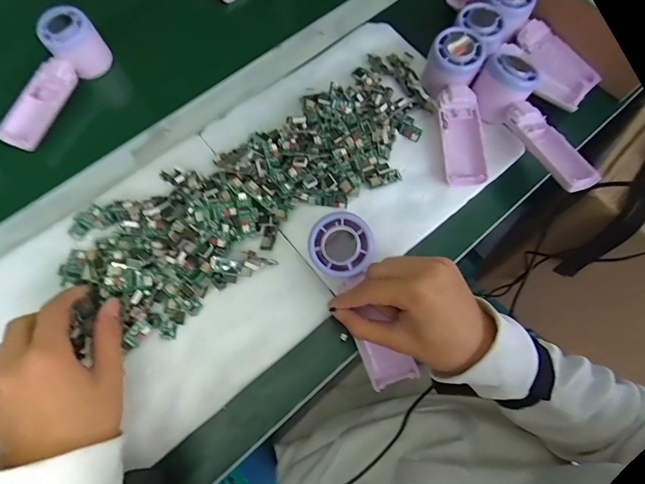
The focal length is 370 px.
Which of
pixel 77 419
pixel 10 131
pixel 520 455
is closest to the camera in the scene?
pixel 77 419

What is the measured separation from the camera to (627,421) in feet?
1.050

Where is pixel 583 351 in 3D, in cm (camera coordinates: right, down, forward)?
(39.0, 16.3, 55.8)

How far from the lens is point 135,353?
333 mm

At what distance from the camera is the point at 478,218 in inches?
18.29

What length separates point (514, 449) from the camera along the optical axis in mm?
372

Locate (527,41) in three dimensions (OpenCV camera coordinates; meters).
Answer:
(0.225, -0.220, 0.410)

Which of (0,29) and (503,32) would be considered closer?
(503,32)

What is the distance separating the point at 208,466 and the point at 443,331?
23.6 centimetres

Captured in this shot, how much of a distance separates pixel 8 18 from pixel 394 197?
0.759 m

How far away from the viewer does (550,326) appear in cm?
55.1

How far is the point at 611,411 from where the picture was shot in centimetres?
31.7

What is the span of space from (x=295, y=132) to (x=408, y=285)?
0.192m

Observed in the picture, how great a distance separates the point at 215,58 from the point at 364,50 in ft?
0.796

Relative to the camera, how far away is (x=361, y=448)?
1.276ft

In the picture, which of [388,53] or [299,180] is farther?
[388,53]

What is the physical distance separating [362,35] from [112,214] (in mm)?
354

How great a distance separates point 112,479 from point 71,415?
4.9cm

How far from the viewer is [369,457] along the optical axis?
383mm

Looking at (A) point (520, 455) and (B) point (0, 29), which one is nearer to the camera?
(A) point (520, 455)

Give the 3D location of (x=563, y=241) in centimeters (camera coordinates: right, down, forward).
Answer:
(29.8, 0.0, 46.1)

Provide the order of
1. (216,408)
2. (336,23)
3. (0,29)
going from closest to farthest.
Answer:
(216,408) → (336,23) → (0,29)

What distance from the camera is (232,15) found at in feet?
1.663
